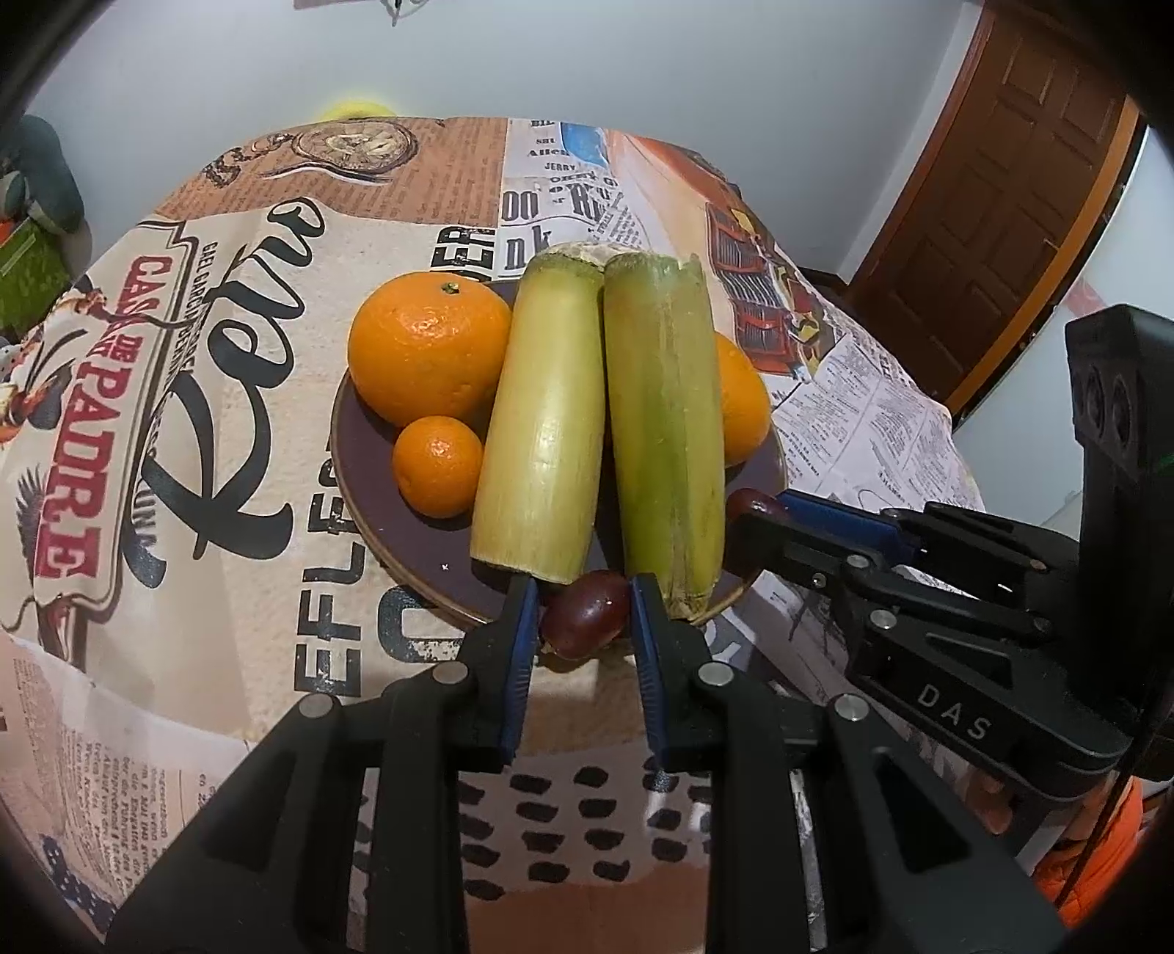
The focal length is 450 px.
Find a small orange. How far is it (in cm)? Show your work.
Pixel: (438, 452)
Opposite edges: (425, 515), (445, 416)
Span in the image = sqrt((445 - 425)^2 + (515 - 416)^2) = 101 px
Physical span ≈ 3.3 cm
Distance from the camera = focal length * physical span / span in the image = 450 * 3.3 / 101 = 14.7 cm
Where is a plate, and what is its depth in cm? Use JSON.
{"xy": [425, 555], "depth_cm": 13.7}
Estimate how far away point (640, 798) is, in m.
0.11
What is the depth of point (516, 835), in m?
0.10
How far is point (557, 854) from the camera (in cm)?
9.8
